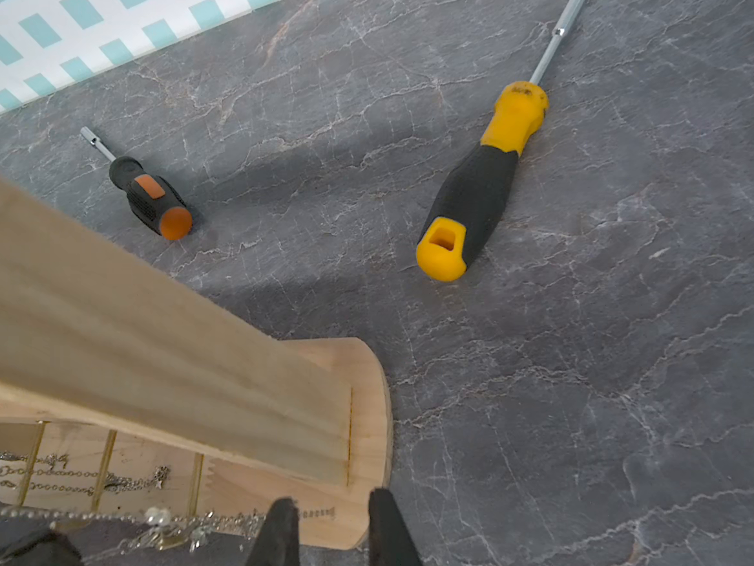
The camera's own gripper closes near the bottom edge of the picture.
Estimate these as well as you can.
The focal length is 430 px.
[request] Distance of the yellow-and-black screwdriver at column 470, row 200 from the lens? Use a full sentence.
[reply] The yellow-and-black screwdriver is at a depth of 213 mm.
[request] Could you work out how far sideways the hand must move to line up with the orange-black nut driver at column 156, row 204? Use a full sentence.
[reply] I need to move sideways to line up with the orange-black nut driver at column 156, row 204, and the move is 121 mm left.
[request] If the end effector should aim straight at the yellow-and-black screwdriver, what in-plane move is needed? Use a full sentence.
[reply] In its own frame, the gripper should go toward the yellow-and-black screwdriver by 68 mm right and 28 mm up.
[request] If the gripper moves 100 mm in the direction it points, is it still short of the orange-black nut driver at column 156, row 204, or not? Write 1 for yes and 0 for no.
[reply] 1
